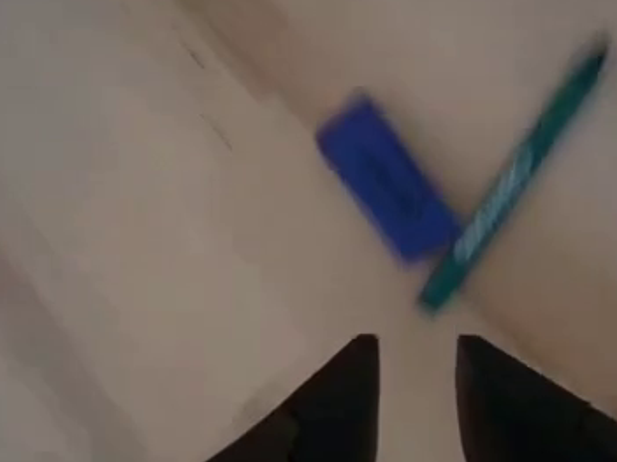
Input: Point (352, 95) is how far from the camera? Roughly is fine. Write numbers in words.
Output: eighteen centimetres
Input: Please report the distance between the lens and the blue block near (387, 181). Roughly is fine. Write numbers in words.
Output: seventeen centimetres
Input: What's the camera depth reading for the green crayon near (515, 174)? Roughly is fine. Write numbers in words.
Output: sixteen centimetres
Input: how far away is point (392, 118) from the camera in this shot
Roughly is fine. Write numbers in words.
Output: seventeen centimetres
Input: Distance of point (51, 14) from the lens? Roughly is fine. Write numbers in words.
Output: twenty-two centimetres
